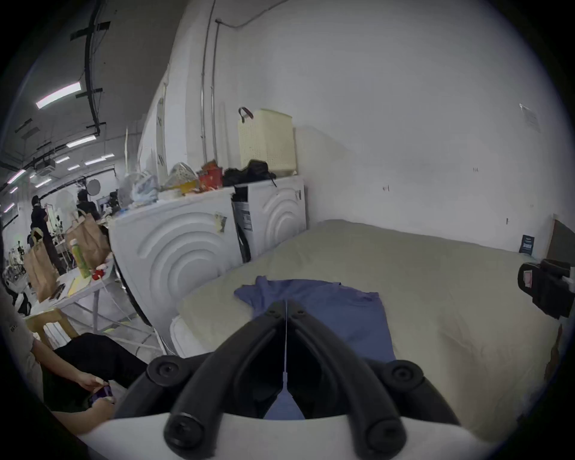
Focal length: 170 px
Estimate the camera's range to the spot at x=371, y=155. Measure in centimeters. 98.9 cm.
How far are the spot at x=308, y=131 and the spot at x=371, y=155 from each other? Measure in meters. That's roughly 0.539 m.
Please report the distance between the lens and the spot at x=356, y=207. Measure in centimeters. It's about 118.3 cm away.
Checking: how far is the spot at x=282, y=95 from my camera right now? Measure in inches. That's 47.5 in.
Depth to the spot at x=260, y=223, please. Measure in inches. The camera is 36.6 in from the spot at x=260, y=223.
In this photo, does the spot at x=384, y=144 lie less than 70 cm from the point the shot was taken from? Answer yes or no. no
